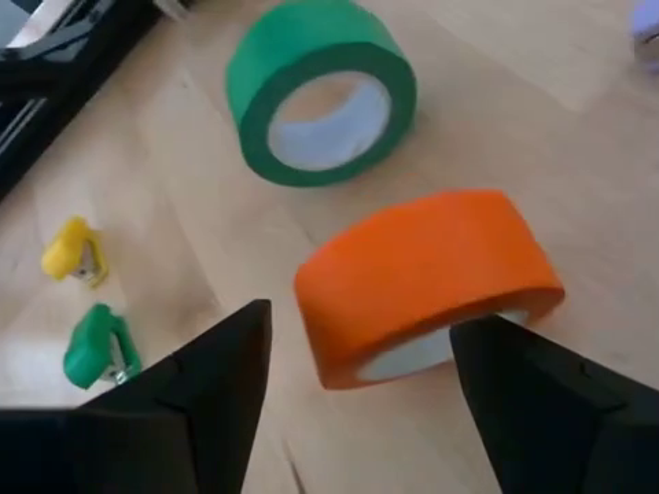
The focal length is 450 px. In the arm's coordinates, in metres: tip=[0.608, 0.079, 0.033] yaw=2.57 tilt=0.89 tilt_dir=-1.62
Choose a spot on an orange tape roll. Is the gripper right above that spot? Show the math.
Orange tape roll: pixel (430, 280)
Spot straight below the gripper: (367, 322)
Error right in the picture ≈ 0.022 m
Error up in the picture ≈ 0.002 m
Picture right, in the arm's axes = (cos(yaw), sin(yaw)) = (cos(2.57), sin(2.57)) = (-0.841, 0.541)
Picture up, in the arm's axes = (-sin(yaw), cos(yaw)) = (-0.541, -0.841)
Move = error right · picture right + error up · picture up = 0.022 · (-0.841, 0.541) + 0.002 · (-0.541, -0.841) = (-0.020, 0.010) m
Target = tip + move = (0.608, 0.079) + (-0.020, 0.010) = (0.588, 0.089) m
Length of the move = √((-0.020)² + 0.010²) = 0.022 m
Lined up (within 0.02 m)? 0.022 ≥ 0.02, so no
